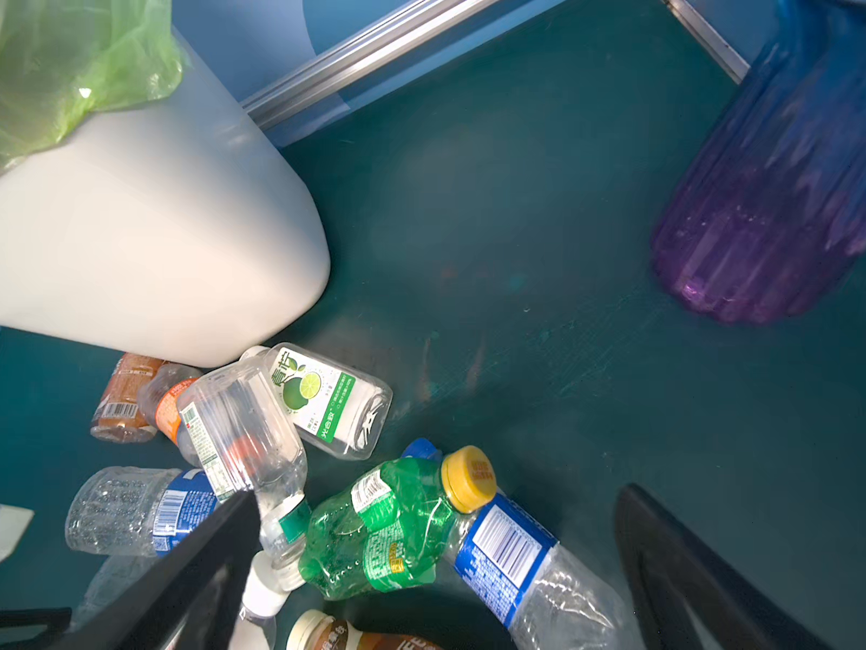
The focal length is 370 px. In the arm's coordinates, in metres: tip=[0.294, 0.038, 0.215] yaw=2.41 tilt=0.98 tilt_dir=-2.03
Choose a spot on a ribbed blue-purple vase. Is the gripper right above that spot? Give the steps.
Ribbed blue-purple vase: at (782, 196)
Spot straight below the gripper: (525, 498)
Gap right in the picture ~ 0.144 m
Gap up in the picture ~ 0.115 m
Picture right, in the arm's axes = (cos(yaw), sin(yaw)) = (cos(2.41), sin(2.41)) = (-0.744, 0.668)
Picture up, in the arm's axes = (-sin(yaw), cos(yaw)) = (-0.668, -0.744)
Move = gap right * picture right + gap up * picture up = 0.144 * (-0.744, 0.668) + 0.115 * (-0.668, -0.744) = (-0.184, 0.011) m
New position = tip + move = (0.294, 0.038) + (-0.184, 0.011) = (0.110, 0.049) m
Distance to move = sqrt((-0.184)**2 + 0.011**2) = 0.184 m
Lined up (within 0.02 m)? 0.184 >= 0.02, so no
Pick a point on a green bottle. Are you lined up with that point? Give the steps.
Green bottle: at (381, 529)
Spot straight below the gripper: (525, 498)
Gap right in the picture ~ -0.085 m
Gap up in the picture ~ -0.016 m
Picture right, in the arm's axes = (cos(yaw), sin(yaw)) = (cos(2.41), sin(2.41)) = (-0.744, 0.668)
Picture up, in the arm's axes = (-sin(yaw), cos(yaw)) = (-0.668, -0.744)
Move = gap right * picture right + gap up * picture up = -0.085 * (-0.744, 0.668) + (-0.016) * (-0.668, -0.744) = (0.074, -0.045) m
New position = tip + move = (0.294, 0.038) + (0.074, -0.045) = (0.368, -0.007) m
Distance to move = sqrt(0.074**2 + (-0.045)**2) = 0.087 m
Lined up (within 0.02 m)? 0.087 >= 0.02, so no
